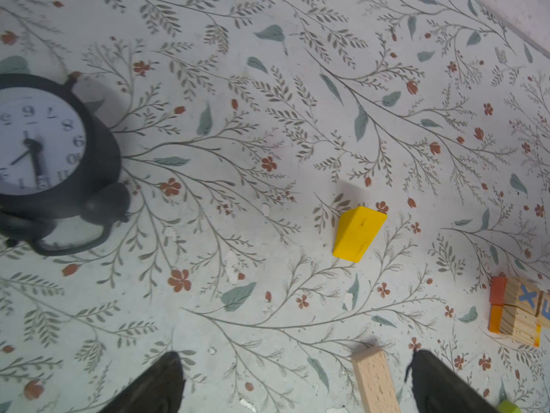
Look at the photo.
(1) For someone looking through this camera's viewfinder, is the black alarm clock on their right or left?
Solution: Left
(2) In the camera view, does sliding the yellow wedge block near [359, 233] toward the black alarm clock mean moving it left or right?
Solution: Left
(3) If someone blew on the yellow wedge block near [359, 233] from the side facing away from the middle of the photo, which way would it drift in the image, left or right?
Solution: Left
